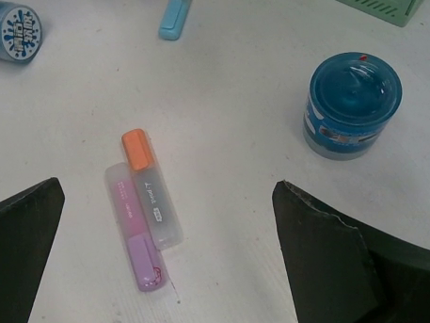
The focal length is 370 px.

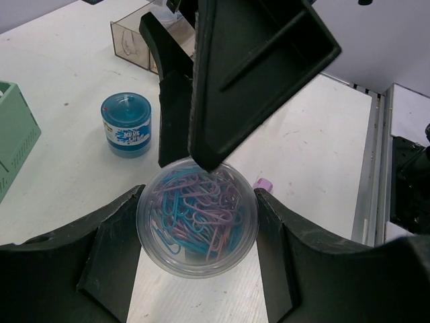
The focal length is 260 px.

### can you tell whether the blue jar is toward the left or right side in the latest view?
left

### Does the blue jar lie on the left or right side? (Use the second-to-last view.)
right

